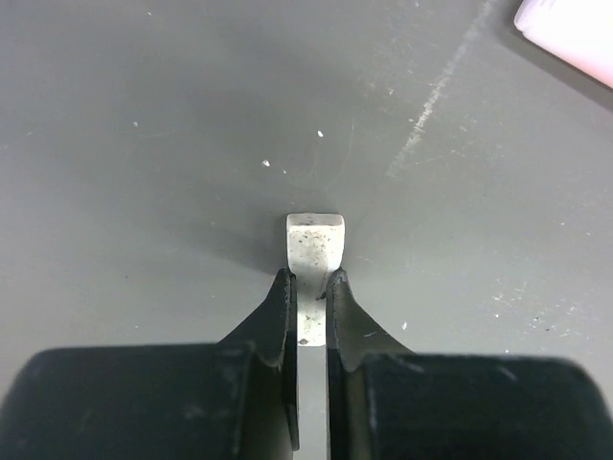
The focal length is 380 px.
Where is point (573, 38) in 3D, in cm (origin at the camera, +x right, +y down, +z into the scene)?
(7.4, -5.4, 10.5)

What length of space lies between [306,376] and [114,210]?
0.114 metres

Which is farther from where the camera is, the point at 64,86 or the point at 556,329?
the point at 556,329

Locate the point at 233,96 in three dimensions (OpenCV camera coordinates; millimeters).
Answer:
(-25, -43, 120)

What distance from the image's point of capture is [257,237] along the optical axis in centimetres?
14.5

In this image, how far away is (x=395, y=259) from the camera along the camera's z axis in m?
0.150

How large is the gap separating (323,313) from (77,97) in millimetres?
114

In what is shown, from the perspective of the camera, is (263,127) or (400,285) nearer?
(263,127)

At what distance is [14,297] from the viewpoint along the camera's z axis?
0.524 feet

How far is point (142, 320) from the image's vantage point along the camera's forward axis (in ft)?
0.543

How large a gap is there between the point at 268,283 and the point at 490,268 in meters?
0.091

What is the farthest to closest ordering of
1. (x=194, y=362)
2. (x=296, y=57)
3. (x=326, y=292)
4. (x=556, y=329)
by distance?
1. (x=556, y=329)
2. (x=326, y=292)
3. (x=296, y=57)
4. (x=194, y=362)

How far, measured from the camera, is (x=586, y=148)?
0.420 ft

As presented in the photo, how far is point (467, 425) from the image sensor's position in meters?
0.029

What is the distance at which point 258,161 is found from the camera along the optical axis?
0.131 metres

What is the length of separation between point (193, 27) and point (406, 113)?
0.233ft

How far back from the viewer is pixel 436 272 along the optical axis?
0.501 feet

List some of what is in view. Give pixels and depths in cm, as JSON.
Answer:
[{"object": "small white flat block", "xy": [313, 240], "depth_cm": 13.5}]
